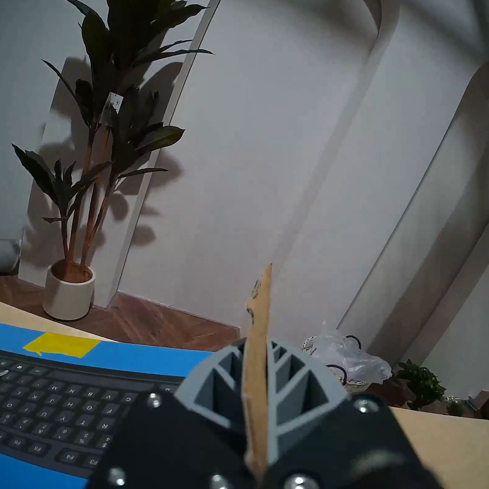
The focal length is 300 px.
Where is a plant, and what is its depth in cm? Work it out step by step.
Pixel: (424, 384)
Edge pixels: (409, 359), (430, 402)
Size in pixels = √((430 - 409)² + (402 - 359)²) = 48 px
Actual size ≈ 30.5 cm
Distance = focal length · actual size / size in pixels = 300 · 30.5 / 48 = 190.6 cm
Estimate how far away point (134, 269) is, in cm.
171.8
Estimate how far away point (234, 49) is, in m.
1.364
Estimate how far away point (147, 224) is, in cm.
163.0
